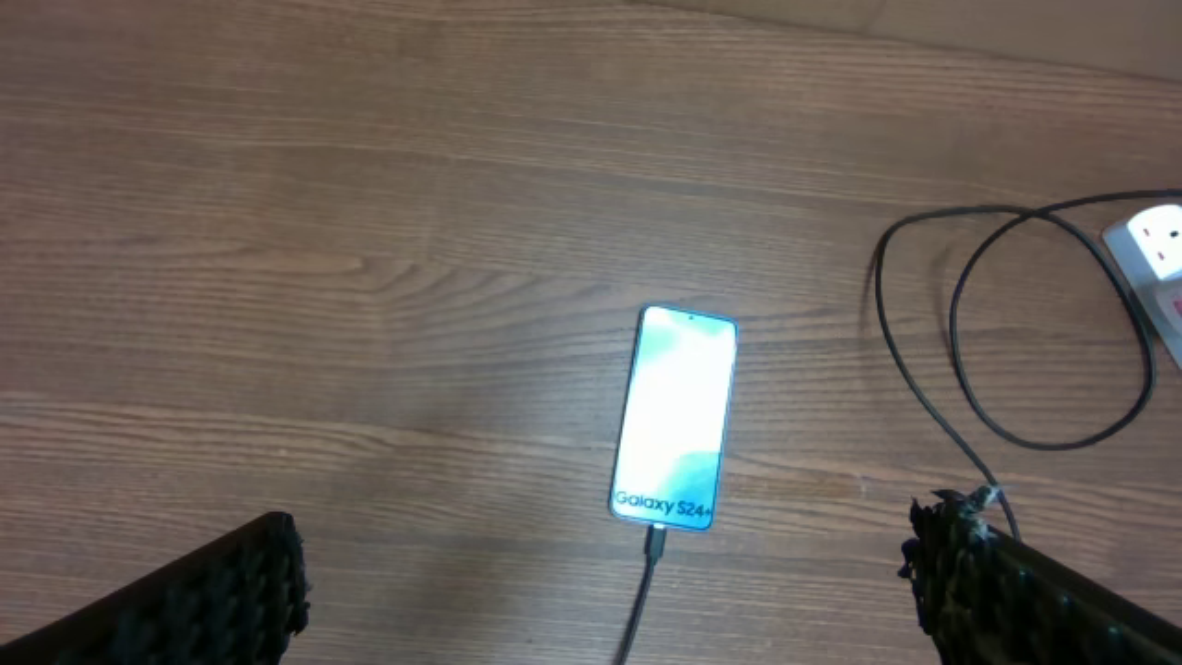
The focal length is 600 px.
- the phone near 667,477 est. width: 7.6 cm
